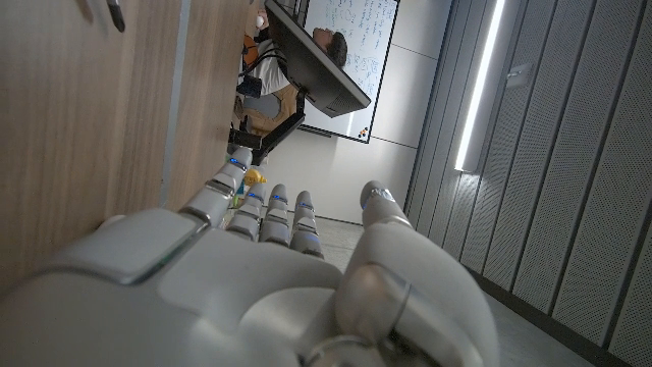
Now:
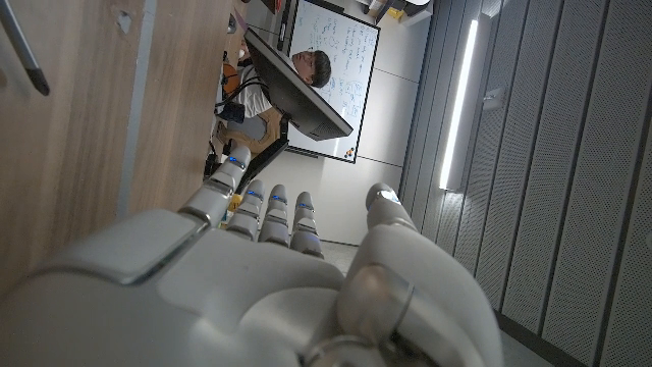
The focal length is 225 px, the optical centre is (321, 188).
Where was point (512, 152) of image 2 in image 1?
[535, 132]
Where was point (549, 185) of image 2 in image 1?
[573, 165]
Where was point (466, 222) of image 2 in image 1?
[480, 205]
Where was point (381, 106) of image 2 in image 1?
[397, 84]
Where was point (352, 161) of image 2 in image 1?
[366, 141]
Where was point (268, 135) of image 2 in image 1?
[282, 112]
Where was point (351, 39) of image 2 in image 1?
[369, 12]
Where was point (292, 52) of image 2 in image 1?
[307, 27]
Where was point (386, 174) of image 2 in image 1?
[400, 155]
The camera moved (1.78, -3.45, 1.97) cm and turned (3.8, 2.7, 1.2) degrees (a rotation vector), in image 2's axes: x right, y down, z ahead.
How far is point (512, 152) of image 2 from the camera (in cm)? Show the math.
Same point in image 1: (535, 132)
Lens distortion: small
With the camera's turn undone = (535, 132) rotated by (-3.8, -2.7, -1.2) degrees = (512, 145)
Disparity in y = 145 - 152 = -7 px, too small to triangulate
Depth ~ 137.3 cm
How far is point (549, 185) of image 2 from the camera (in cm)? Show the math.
Same point in image 1: (573, 165)
Lens distortion: small
With the camera's turn undone = (573, 165) rotated by (-3.8, -2.7, -1.2) degrees = (549, 176)
Disparity in y = 176 - 185 = -9 px, too small to triangulate
Depth ~ 117.0 cm
